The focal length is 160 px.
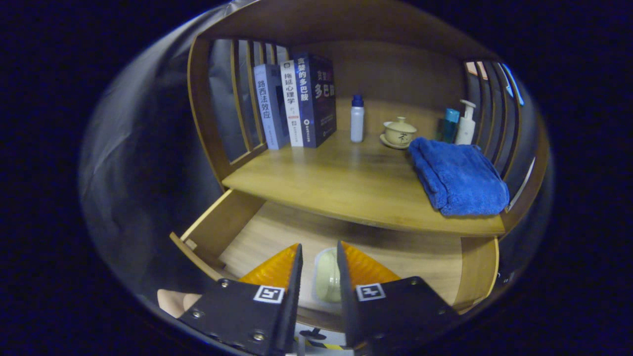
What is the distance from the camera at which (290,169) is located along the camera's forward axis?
30.7 centimetres

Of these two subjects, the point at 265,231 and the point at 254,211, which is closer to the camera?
the point at 265,231

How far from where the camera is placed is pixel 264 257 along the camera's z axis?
0.890ft

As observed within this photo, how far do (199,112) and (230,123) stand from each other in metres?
0.357

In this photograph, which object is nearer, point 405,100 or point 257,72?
point 257,72

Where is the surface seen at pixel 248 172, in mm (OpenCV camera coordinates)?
(-148, -28, 305)

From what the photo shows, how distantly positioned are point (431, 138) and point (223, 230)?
619 millimetres

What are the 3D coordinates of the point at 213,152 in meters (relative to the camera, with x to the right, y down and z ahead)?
(-0.201, -0.069, 0.249)

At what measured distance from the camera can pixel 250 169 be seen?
316 mm

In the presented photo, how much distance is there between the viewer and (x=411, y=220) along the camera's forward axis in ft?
0.607

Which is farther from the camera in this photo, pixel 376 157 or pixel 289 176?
pixel 376 157

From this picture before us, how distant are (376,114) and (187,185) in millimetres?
716

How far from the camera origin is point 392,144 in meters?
0.356

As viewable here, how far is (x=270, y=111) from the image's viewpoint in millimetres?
325

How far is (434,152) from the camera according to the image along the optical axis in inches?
8.59

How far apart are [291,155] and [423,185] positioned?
279 mm

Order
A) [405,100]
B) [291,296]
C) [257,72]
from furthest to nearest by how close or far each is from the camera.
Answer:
[405,100], [257,72], [291,296]

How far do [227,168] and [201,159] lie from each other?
1.104ft

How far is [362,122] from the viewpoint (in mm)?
364

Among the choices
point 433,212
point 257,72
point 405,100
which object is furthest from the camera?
point 405,100

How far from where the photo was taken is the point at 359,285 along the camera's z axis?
0.074m

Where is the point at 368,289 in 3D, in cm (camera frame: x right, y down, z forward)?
(2.4, 6.2, 6.4)
